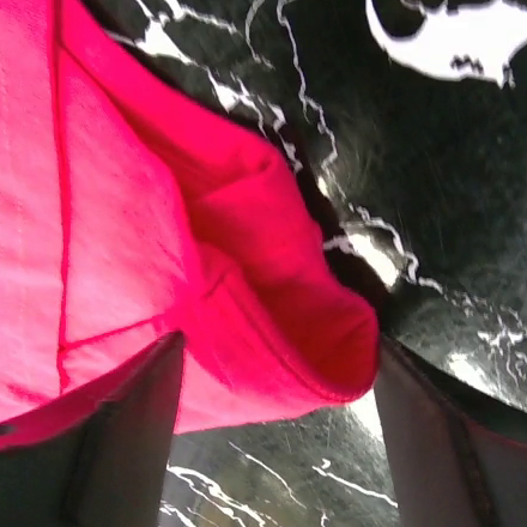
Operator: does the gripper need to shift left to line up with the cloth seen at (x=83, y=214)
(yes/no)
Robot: yes
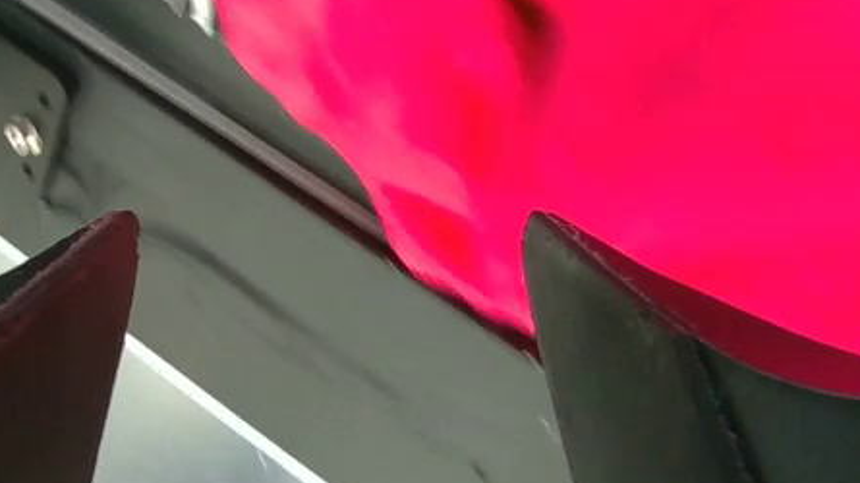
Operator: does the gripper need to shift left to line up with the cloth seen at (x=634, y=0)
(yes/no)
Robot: no
